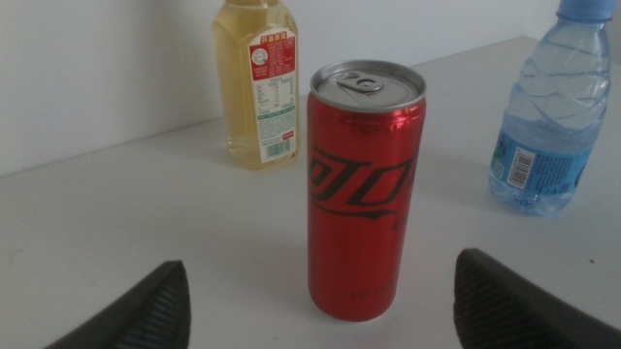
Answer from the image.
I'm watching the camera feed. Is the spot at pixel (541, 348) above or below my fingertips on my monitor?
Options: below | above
below
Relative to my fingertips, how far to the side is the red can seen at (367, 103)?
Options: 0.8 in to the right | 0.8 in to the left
0.8 in to the right
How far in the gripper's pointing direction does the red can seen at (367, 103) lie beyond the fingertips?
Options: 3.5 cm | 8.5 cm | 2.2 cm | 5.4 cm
8.5 cm
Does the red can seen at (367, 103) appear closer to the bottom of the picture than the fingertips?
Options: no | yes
no
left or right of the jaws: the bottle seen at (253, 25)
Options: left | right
left
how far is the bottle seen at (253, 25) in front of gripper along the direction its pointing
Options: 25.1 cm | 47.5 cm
25.1 cm
